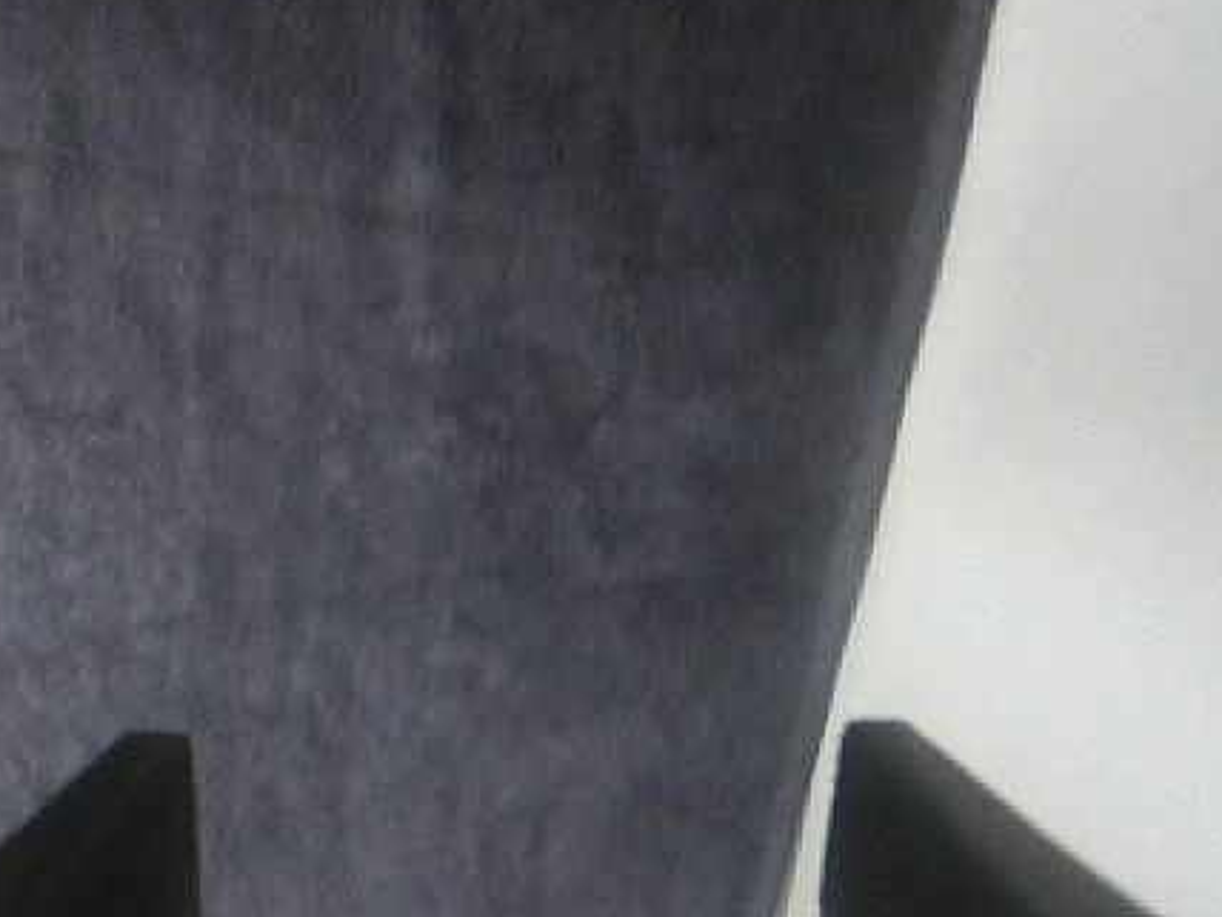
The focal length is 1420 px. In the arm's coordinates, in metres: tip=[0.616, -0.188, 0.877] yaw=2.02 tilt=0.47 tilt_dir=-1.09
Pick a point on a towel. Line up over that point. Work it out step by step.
Towel: at (306, 338)
Spot straight below the gripper: (862, 378)
Gap right in the image ≈ -0.104 m
Gap up in the image ≈ -0.006 m, ignoring height (the point only appears above the landing spot because of the viewpoint)
Image right, in the arm's axes = (cos(yaw), sin(yaw)) = (cos(2.02), sin(2.02)) = (-0.434, 0.901)
Image up, in the arm's axes = (-sin(yaw), cos(yaw)) = (-0.901, -0.434)
Move = gap right × image right + gap up × image up = -0.104 × (-0.434, 0.901) + (-0.006) × (-0.901, -0.434) = (0.051, -0.091) m
Target = tip + move = (0.616, -0.188) + (0.051, -0.091) = (0.667, -0.279) m
Distance to move = √(0.051² + (-0.091)²) = 0.104 m
Already lined up (within 0.02 m)? 0.104 ≥ 0.02, so no
